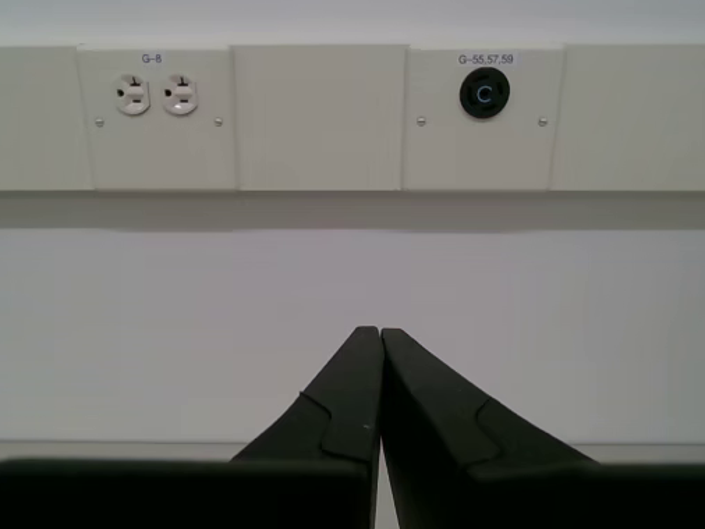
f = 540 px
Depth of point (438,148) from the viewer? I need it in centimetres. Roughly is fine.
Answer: 44 centimetres.
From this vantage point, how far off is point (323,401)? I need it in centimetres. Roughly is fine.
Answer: 7 centimetres.
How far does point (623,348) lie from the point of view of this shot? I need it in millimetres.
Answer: 575 millimetres.
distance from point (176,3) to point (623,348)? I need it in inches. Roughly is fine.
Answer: 21 inches.
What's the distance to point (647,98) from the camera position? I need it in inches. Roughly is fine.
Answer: 17 inches.
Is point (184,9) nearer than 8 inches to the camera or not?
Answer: No.
